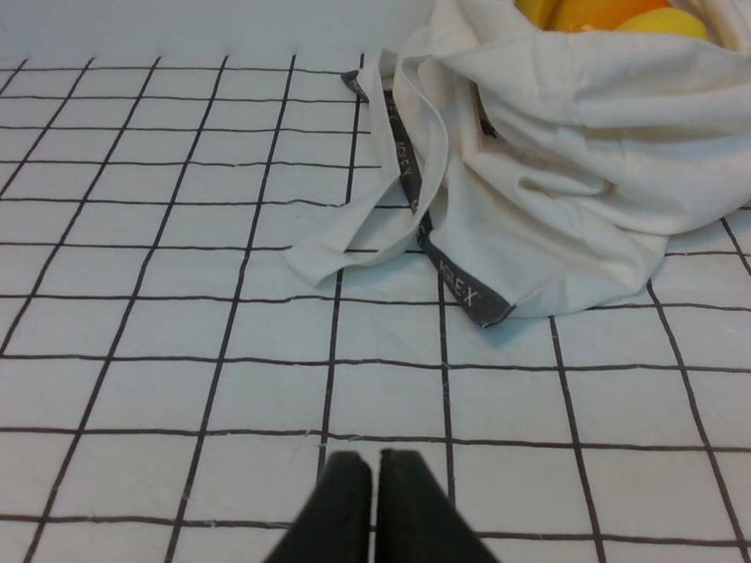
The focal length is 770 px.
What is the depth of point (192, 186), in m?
0.424
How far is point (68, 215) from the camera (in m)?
0.406
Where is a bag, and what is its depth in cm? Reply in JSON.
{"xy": [641, 121], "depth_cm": 34.1}
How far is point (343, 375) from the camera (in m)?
0.318
